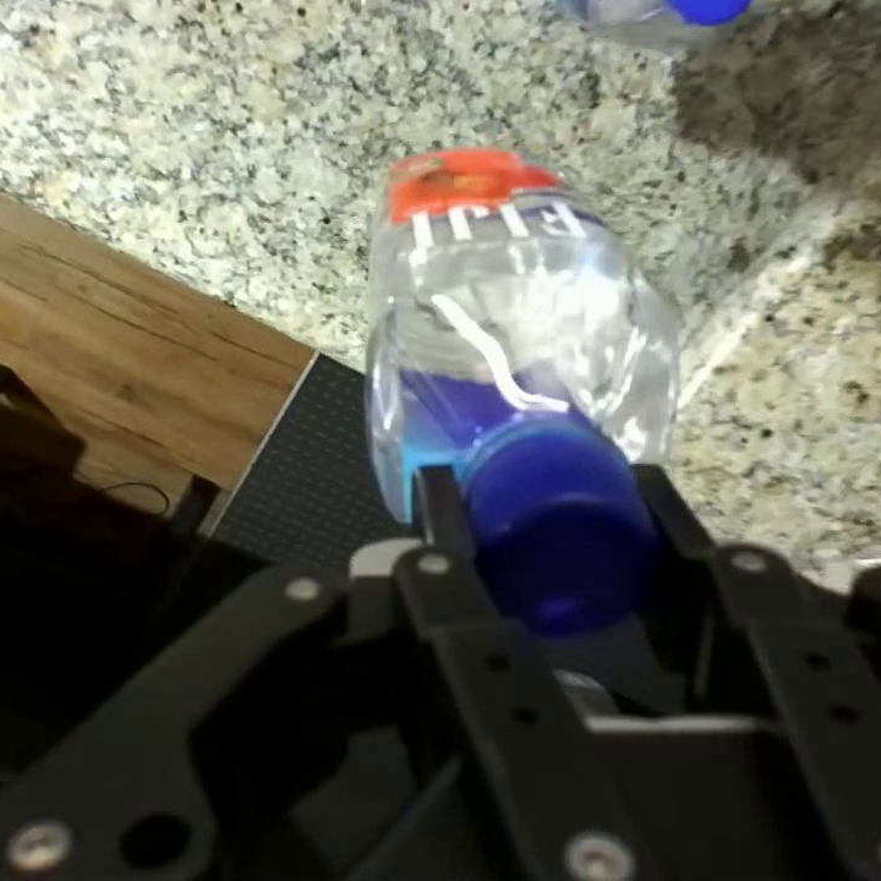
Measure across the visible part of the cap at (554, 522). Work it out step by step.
True span ≈ 3.8 cm
Edge pixels: (510, 425), (603, 628)
Span in the image = √((603 − 510)² + (628 − 425)²) = 223 px
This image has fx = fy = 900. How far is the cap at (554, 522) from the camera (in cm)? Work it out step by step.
Depth = focal length × true span ÷ span in the image = 900 × 3.8 ÷ 223 = 15.3 cm
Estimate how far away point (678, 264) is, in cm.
55.8
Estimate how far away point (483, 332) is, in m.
0.183
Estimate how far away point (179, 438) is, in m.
1.648
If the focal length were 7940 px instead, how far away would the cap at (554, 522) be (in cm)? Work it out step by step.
Depth = focal length × true span ÷ span in the image = 7940 × 3.8 ÷ 223 = 135.3 cm
